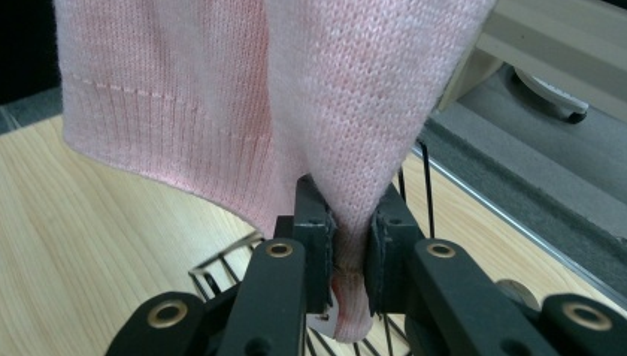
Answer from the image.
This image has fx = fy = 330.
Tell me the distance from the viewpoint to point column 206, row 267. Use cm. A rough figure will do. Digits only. 33
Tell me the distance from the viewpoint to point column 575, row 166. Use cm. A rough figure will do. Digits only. 131
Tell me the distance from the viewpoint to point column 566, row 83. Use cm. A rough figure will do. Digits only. 107
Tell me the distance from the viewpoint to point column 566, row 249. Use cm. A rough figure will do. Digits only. 107
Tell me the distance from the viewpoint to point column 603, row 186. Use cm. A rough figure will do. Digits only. 126
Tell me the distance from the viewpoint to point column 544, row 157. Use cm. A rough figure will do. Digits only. 133
